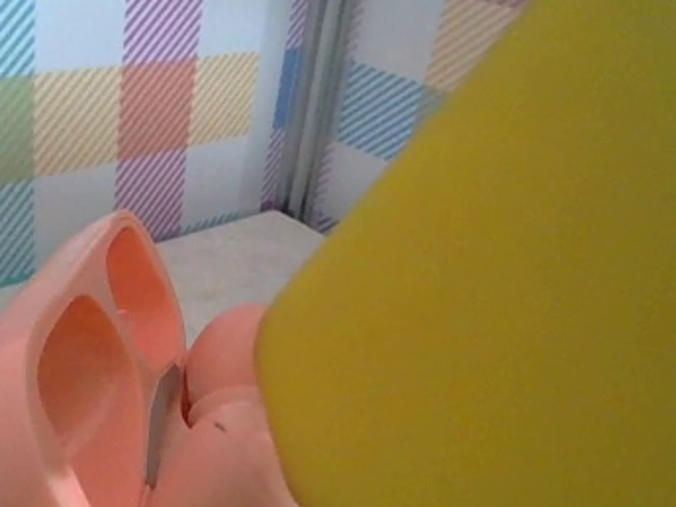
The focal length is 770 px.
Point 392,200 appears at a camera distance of 44 mm.
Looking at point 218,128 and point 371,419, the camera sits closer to point 371,419.
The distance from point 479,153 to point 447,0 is 769 mm.
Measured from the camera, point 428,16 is 782 mm away.
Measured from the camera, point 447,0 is 767 mm away.
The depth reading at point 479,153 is 40 mm.
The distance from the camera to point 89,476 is 64 mm.
